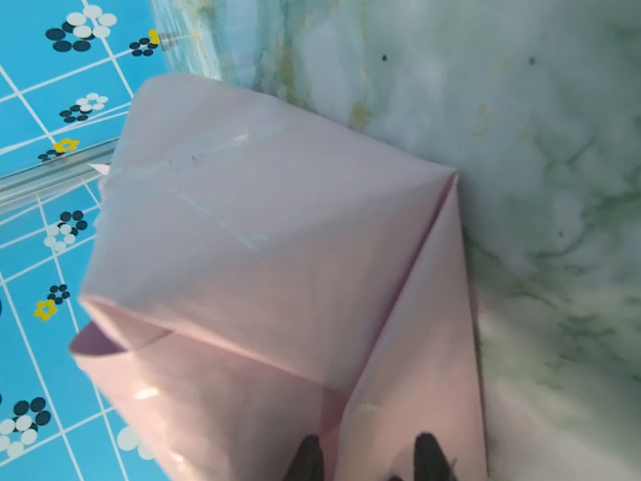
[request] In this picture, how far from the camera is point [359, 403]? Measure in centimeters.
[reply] Point [359, 403] sits about 9.1 centimeters away.
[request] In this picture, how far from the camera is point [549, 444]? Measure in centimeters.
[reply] Point [549, 444] sits about 10.9 centimeters away.
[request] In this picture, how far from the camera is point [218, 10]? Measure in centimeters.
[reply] Point [218, 10] sits about 23.2 centimeters away.
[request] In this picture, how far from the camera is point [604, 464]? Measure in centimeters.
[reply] Point [604, 464] sits about 9.1 centimeters away.
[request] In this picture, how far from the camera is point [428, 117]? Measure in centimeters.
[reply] Point [428, 117] sits about 9.8 centimeters away.
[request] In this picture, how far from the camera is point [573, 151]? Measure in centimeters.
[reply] Point [573, 151] sits about 6.5 centimeters away.
